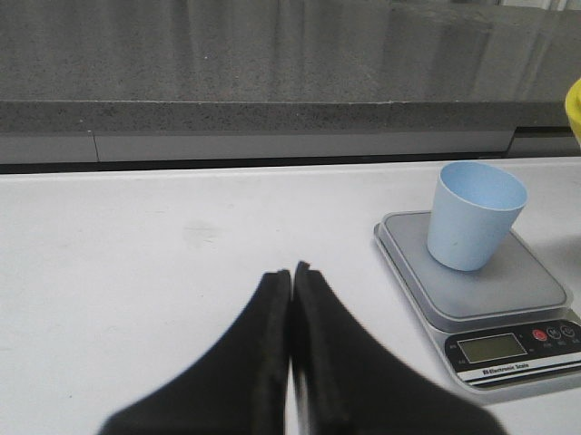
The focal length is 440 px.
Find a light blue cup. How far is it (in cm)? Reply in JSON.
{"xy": [487, 212], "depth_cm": 36.2}
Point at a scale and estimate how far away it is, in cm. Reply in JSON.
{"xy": [501, 323], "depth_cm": 38.4}
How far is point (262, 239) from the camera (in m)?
0.488
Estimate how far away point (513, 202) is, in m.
0.385
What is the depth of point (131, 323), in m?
0.385
